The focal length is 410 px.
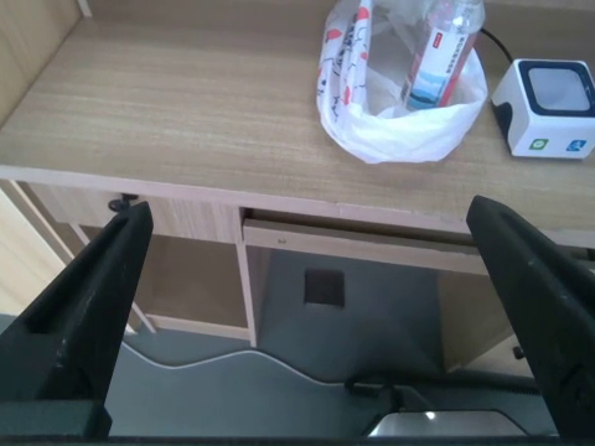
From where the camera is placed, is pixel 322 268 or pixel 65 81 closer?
pixel 65 81

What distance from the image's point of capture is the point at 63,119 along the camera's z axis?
51.1 cm

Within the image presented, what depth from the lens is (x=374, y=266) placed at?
4.080ft

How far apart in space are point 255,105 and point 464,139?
0.274m

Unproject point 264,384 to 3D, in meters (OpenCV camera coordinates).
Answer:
(-0.086, 0.410, 1.030)

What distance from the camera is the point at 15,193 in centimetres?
53.9

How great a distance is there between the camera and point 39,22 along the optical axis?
1.809ft

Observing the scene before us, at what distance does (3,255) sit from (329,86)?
2.117 feet

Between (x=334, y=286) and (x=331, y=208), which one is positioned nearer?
(x=331, y=208)

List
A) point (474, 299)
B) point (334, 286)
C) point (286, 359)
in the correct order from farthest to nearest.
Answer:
1. point (334, 286)
2. point (286, 359)
3. point (474, 299)

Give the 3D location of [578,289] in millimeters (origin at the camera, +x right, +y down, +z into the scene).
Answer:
(61, 15, 94)

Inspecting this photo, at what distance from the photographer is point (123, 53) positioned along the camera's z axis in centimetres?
59.8

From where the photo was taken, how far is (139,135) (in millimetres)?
505

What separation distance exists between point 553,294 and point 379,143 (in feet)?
1.244

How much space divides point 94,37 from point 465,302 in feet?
3.087

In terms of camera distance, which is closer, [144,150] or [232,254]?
[144,150]

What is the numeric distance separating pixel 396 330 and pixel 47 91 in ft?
3.189

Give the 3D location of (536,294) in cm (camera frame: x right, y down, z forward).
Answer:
(5.4, 1.6, 9.8)

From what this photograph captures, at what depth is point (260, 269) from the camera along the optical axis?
918 mm

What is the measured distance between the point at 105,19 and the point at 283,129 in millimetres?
379

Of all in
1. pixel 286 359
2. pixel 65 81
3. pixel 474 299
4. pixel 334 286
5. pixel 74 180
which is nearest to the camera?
pixel 74 180

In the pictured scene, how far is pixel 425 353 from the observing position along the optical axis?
1.102m

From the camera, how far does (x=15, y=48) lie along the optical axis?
514 millimetres
